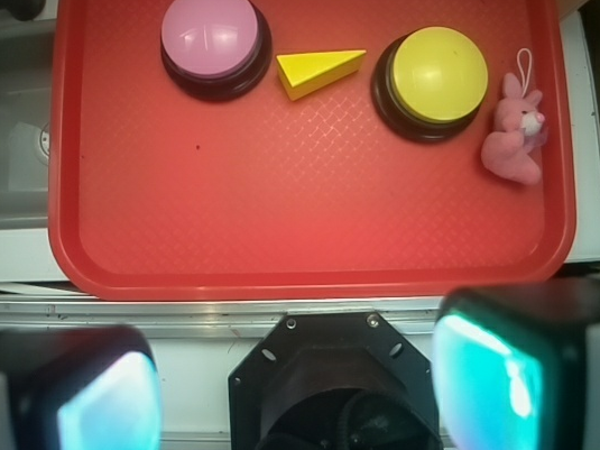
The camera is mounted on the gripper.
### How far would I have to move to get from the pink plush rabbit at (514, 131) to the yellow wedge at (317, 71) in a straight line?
The 3D distance between the pink plush rabbit at (514, 131) and the yellow wedge at (317, 71) comes to 6.1 in.

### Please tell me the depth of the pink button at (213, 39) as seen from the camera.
From the viewpoint of this photo, the pink button at (213, 39) is 10.1 in away.

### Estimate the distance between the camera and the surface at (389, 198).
From the lens, the surface at (389, 198) is about 11.5 in away.

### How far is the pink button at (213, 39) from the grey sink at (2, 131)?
The segment joining the pink button at (213, 39) and the grey sink at (2, 131) has a length of 7.6 in.

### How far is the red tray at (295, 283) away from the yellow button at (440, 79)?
A string stretched from the red tray at (295, 283) to the yellow button at (440, 79) would measure 7.2 in.

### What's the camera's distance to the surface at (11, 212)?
The surface at (11, 212) is at a depth of 11.1 in.

